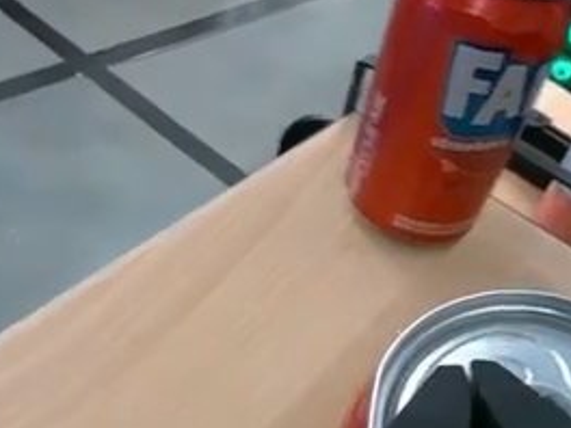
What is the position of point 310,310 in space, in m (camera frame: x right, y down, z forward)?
(0.010, 0.037, 0.273)

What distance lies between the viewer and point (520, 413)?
8.0 centimetres

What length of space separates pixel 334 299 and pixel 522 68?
0.113 meters

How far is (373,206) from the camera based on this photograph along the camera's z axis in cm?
30.0

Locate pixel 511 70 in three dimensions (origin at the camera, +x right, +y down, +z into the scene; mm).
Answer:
(79, -50, 240)

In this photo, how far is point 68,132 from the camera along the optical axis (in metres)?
1.844

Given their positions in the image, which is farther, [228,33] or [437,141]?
[228,33]

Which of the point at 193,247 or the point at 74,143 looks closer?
the point at 193,247

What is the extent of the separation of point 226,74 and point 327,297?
1.930m

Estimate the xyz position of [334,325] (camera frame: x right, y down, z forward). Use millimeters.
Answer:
(19, 43, 269)

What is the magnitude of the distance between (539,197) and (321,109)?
61.06 inches

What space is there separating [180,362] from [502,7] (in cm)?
16.2

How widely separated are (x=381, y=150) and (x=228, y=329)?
9.3 cm

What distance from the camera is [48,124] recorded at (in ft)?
6.075

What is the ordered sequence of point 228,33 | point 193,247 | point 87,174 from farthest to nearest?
point 228,33 → point 87,174 → point 193,247

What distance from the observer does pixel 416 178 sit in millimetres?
279

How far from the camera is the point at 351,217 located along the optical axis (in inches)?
12.38

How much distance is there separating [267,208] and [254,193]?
0.034 feet

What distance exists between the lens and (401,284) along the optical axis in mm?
289

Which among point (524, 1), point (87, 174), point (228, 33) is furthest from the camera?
point (228, 33)

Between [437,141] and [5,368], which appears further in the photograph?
[437,141]

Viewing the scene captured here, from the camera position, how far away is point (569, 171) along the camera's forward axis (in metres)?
0.507

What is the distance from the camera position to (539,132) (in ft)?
2.085
